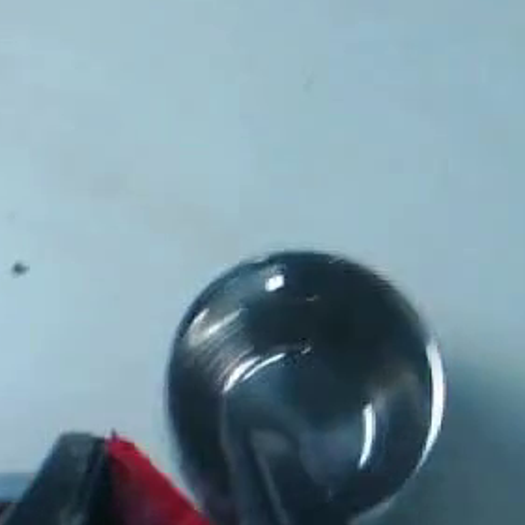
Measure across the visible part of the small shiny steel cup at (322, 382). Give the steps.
Actual span: about 6.5 cm
Edges: (166, 394), (444, 374)
Span in pixels = sqrt((444 - 166)^2 + (394 - 374)^2) = 279 px
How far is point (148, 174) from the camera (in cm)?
32.3
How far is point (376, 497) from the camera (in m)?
0.21
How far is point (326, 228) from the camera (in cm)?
30.9
